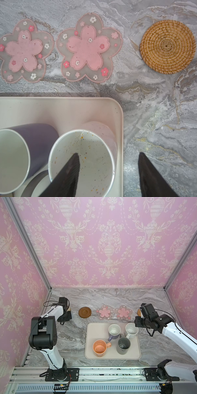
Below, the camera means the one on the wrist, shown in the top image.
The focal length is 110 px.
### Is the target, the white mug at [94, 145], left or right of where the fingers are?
left

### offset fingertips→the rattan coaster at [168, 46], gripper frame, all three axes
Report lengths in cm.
right by 12.8, up by 6.9 and forward by 18.5

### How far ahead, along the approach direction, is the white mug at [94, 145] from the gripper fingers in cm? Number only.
10.0

